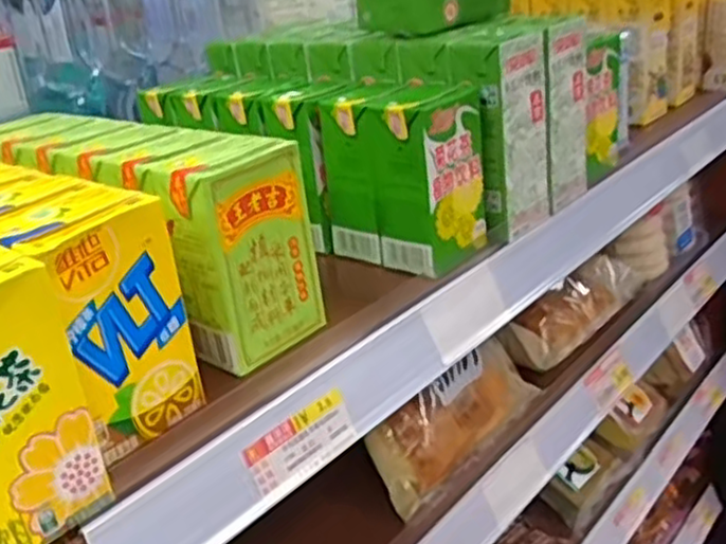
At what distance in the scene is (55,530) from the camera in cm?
29.5

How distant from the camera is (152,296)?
33.7 cm

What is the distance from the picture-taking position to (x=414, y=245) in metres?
0.47

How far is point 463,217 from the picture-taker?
48.9 centimetres

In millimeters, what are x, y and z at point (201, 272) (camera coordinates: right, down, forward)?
(-79, 0, 378)

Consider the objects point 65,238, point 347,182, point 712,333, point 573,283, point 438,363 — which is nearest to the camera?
point 65,238

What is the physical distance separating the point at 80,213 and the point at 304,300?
0.14 m

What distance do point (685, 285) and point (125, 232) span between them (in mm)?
673

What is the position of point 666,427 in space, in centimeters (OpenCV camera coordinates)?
(35.4, 18.1, 89.7)

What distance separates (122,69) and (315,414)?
477 millimetres

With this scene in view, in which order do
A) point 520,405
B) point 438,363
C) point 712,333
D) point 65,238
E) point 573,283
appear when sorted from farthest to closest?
point 712,333 → point 573,283 → point 520,405 → point 438,363 → point 65,238

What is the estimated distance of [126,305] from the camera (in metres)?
0.33

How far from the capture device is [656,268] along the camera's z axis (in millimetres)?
817

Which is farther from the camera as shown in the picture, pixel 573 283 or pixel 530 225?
pixel 573 283

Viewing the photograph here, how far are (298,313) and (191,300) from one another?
0.06 m

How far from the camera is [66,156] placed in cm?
42.4

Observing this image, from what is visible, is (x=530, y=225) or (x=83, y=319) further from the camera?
(x=530, y=225)

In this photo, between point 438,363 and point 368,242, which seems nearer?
point 438,363

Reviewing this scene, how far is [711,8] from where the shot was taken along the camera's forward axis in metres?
0.84

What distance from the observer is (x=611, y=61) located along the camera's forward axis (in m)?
0.62

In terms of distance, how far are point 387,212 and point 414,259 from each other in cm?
3.4

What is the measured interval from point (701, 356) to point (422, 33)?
0.65 meters

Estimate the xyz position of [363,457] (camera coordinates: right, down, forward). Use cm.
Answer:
(0.0, 13.0, 53.8)
